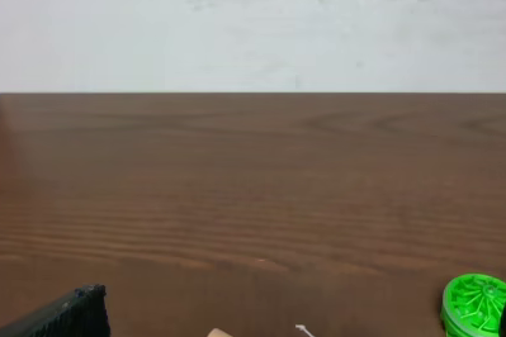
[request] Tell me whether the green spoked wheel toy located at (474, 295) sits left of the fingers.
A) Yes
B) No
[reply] B) No
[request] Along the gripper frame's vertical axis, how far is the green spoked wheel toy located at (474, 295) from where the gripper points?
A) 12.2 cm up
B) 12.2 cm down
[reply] B) 12.2 cm down
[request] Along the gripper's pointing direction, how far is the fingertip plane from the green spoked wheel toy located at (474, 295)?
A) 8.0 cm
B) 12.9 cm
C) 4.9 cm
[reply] B) 12.9 cm
